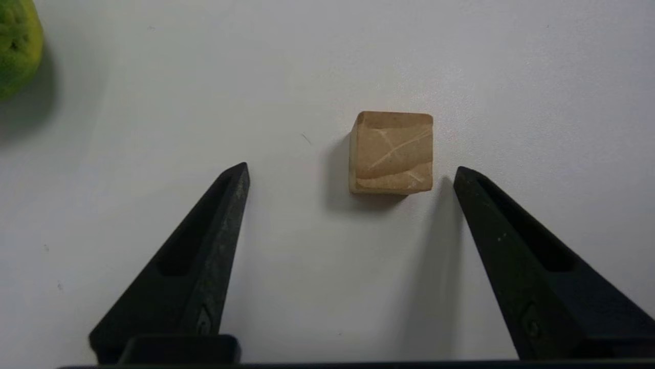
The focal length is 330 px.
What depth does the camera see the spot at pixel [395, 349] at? 5 in.
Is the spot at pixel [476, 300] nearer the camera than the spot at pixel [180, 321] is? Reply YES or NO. NO.
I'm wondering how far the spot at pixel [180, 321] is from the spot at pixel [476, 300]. 4 in.
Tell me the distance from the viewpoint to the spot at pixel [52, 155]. 5 in.
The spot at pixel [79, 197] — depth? 5 in.
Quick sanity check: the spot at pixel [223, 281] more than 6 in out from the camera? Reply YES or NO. NO.
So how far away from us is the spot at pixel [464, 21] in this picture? 5 in.
